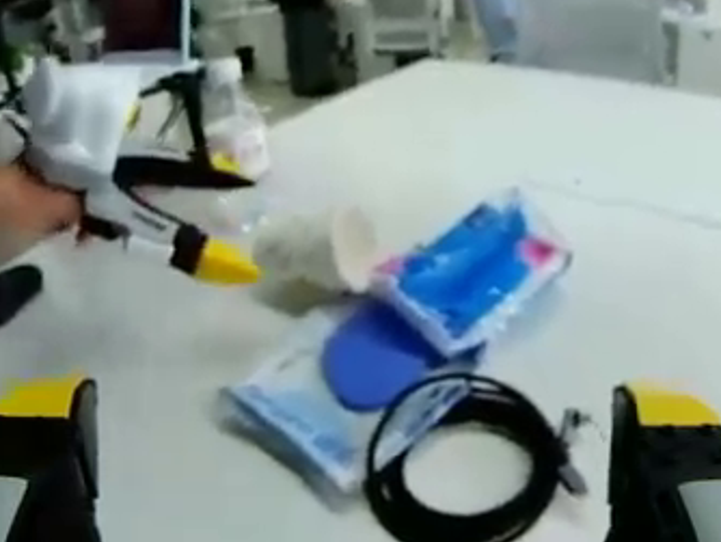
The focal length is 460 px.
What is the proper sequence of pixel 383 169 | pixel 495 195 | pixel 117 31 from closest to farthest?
pixel 495 195, pixel 383 169, pixel 117 31

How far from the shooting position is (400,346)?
0.305 meters

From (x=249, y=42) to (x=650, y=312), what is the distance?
493.8 cm

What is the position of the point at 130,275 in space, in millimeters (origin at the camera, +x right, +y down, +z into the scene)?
(-229, 12, 419)

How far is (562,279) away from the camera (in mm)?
361

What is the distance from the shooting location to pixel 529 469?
0.762ft

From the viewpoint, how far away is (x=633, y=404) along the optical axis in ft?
0.296

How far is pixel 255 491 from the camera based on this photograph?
9.37 inches

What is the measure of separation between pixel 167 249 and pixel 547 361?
0.264 metres

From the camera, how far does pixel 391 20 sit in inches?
108.79

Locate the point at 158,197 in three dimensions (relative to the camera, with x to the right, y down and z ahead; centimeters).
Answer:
(-26.8, -9.0, 56.2)

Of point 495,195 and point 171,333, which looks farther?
point 495,195

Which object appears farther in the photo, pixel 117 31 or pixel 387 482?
pixel 117 31

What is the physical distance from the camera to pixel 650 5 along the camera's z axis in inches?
35.79

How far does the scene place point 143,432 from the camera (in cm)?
27.0

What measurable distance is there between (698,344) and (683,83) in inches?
115.38

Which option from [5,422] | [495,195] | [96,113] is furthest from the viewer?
[495,195]

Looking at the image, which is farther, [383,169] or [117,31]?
[117,31]

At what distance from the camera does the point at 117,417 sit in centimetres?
27.9

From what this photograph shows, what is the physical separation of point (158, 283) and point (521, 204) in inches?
12.95

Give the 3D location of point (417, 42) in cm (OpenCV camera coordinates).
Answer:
(40.1, -153.1, 280.1)

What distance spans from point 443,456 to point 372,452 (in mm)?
45

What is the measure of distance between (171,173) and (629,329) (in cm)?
37.3
